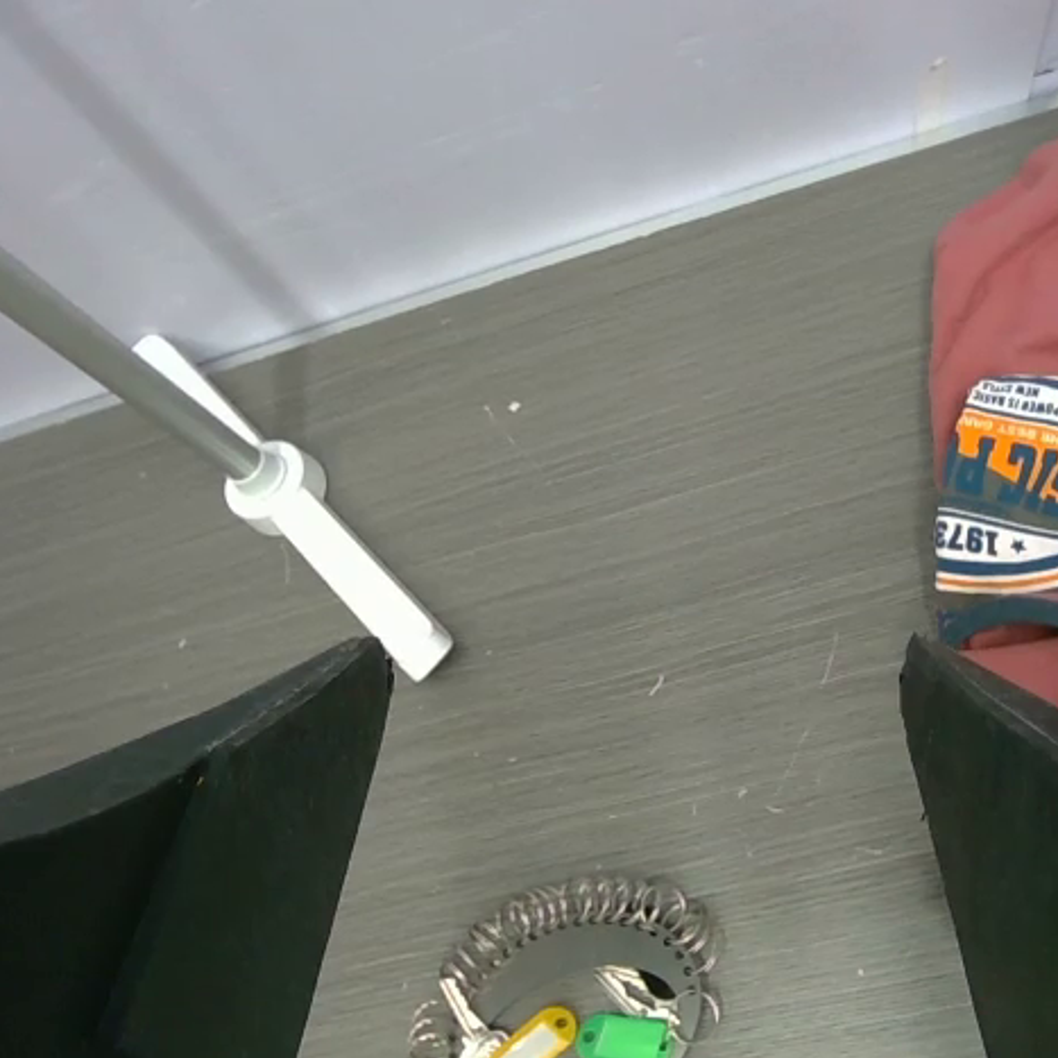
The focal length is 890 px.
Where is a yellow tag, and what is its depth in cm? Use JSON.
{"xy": [547, 1036], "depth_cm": 41.5}
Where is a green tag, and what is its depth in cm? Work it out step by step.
Location: (612, 1041)
Opposite edges: (579, 1037), (674, 1048)
Size in the image = √((674 − 579)² + (1048 − 1037)²) = 96 px
Actual size ≈ 4.6 cm
Distance = focal length × actual size / size in the image = 890 × 4.6 / 96 = 42.6 cm
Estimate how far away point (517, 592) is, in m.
0.518
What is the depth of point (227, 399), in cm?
62.9
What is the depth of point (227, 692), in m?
0.542
